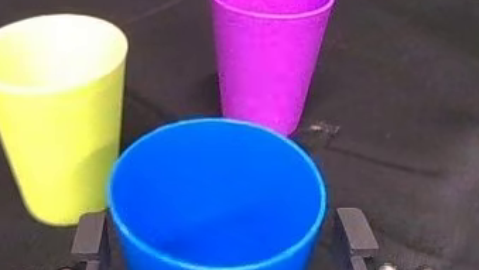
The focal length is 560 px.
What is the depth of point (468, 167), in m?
0.29
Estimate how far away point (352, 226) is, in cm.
16.7
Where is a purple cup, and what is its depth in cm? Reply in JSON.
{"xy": [255, 88], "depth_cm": 28.6}
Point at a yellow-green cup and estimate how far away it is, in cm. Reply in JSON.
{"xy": [47, 71], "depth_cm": 26.4}
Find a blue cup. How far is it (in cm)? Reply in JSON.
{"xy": [216, 198], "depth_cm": 19.0}
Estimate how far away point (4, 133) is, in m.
0.23
